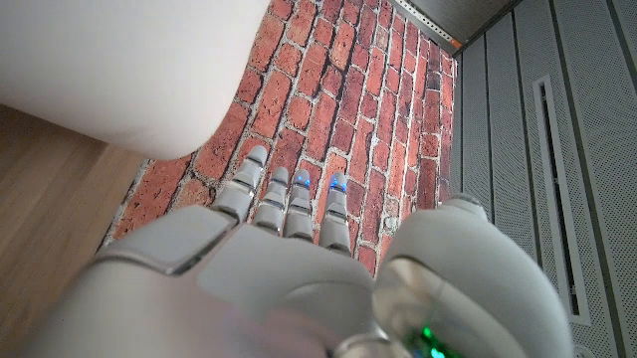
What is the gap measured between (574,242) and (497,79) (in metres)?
1.150

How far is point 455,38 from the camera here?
1963 millimetres

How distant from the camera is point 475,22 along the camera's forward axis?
5.999ft

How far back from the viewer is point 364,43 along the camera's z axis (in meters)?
0.749

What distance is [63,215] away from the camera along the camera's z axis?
26.8 cm

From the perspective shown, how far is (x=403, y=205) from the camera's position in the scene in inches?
26.25

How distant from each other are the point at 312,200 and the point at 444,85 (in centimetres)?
75.6

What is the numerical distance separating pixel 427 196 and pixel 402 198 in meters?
0.104

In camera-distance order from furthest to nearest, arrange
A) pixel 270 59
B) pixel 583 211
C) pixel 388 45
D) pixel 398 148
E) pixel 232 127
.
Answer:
pixel 583 211 > pixel 388 45 > pixel 398 148 > pixel 270 59 > pixel 232 127

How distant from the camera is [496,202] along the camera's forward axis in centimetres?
128.9

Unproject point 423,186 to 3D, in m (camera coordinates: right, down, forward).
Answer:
(0.329, -0.001, 0.724)

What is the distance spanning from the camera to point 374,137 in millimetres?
670

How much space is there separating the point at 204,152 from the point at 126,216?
0.542ft

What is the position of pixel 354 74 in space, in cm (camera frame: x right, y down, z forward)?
(10.0, -32.7, 69.4)

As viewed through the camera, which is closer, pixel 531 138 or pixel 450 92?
pixel 450 92

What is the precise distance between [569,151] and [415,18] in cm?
144.3

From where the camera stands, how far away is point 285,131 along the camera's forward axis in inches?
21.38

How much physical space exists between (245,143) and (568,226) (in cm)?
137.8

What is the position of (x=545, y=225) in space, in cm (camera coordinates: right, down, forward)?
(106.0, 16.9, 105.2)

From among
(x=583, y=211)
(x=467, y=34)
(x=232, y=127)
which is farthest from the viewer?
(x=467, y=34)

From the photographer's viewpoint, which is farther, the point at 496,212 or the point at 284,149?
the point at 496,212

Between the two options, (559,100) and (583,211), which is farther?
(559,100)

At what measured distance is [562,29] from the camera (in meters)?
1.312
